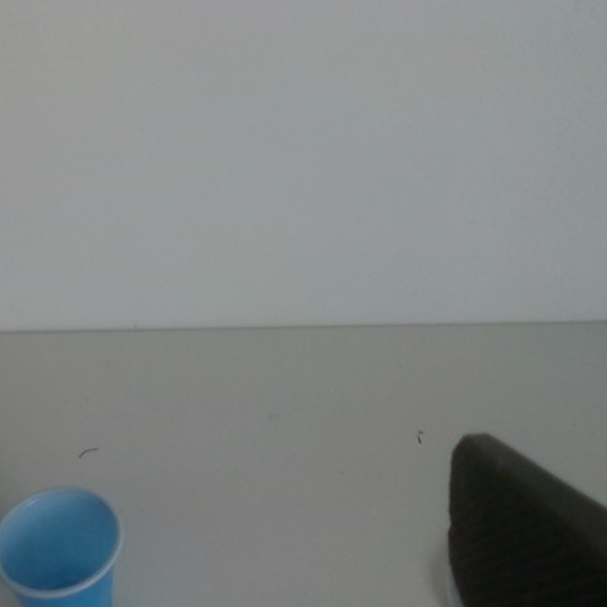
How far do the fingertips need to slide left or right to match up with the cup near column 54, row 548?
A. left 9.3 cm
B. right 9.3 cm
A.
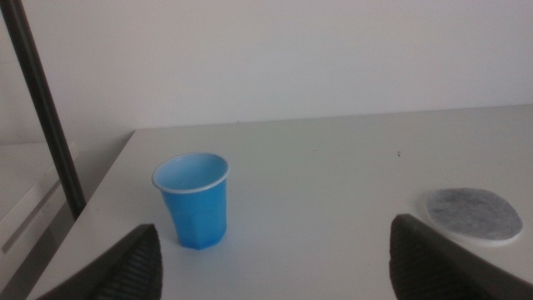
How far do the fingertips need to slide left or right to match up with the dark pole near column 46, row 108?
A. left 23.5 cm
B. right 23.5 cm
A.
